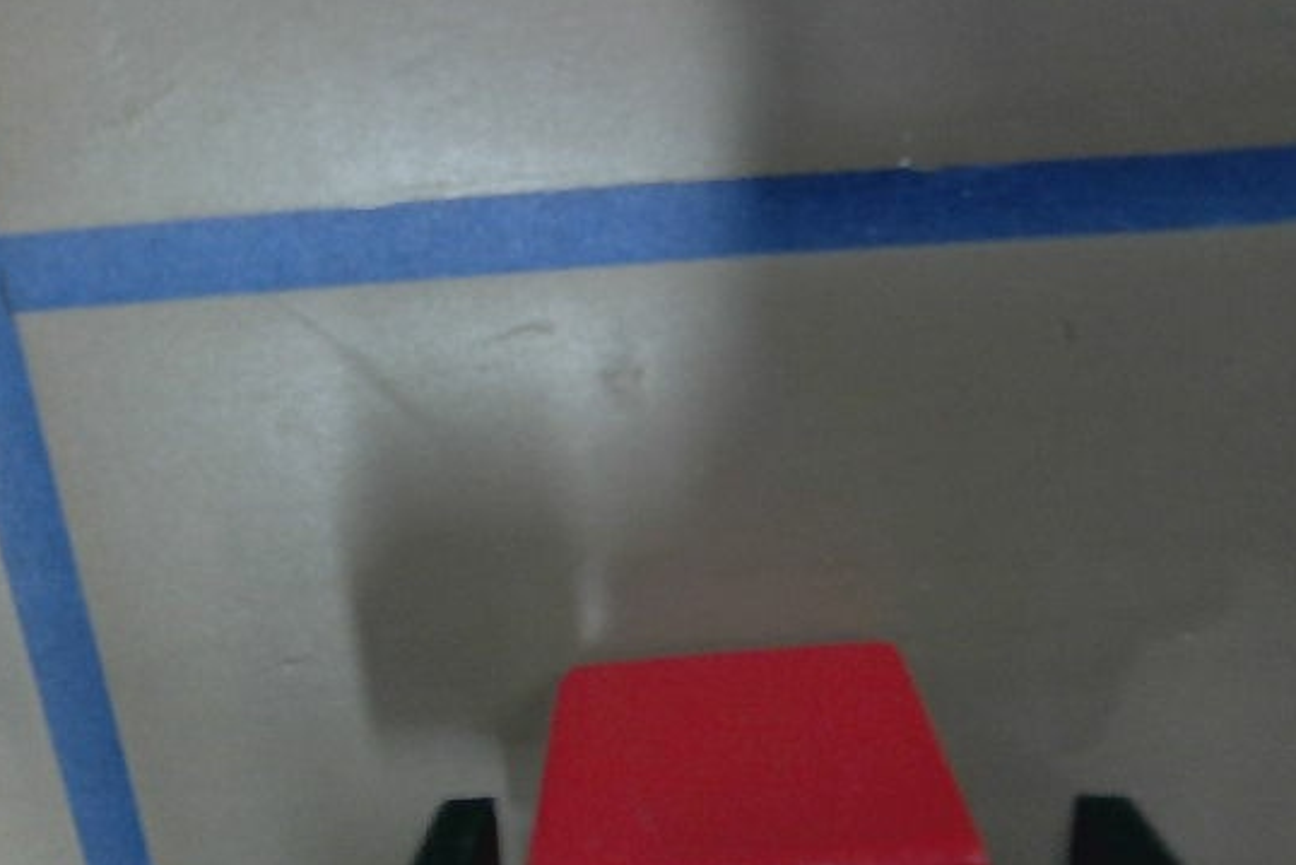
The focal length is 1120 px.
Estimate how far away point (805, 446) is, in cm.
16.4
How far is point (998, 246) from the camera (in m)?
0.16
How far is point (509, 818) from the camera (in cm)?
18.1
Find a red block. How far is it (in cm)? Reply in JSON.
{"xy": [755, 842], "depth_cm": 13.0}
